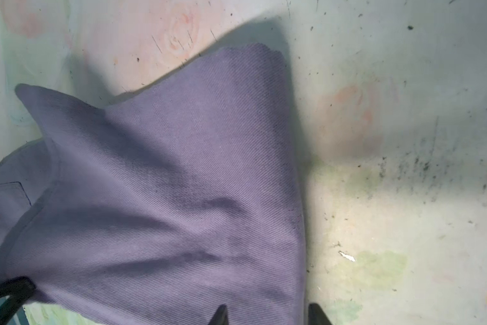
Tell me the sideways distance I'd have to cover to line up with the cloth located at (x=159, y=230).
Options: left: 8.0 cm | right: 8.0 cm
left: 8.0 cm
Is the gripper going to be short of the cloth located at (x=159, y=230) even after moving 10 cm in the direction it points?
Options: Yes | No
No
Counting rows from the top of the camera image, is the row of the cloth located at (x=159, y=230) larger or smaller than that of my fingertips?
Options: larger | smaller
smaller
